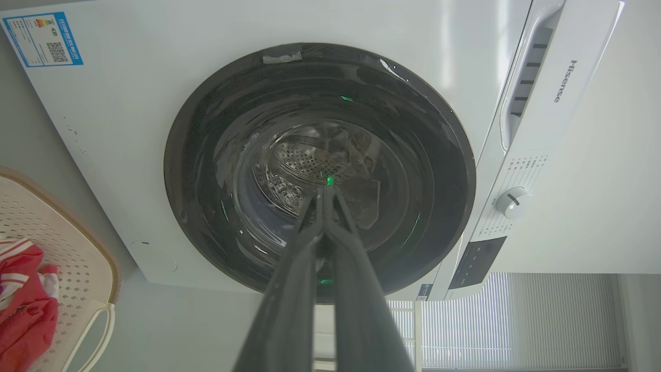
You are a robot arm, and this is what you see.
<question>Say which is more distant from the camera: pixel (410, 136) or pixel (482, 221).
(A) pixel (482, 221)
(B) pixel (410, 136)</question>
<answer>A</answer>
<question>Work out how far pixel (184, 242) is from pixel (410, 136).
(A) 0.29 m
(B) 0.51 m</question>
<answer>B</answer>
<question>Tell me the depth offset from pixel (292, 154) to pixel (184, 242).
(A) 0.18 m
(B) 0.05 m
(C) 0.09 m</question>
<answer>C</answer>
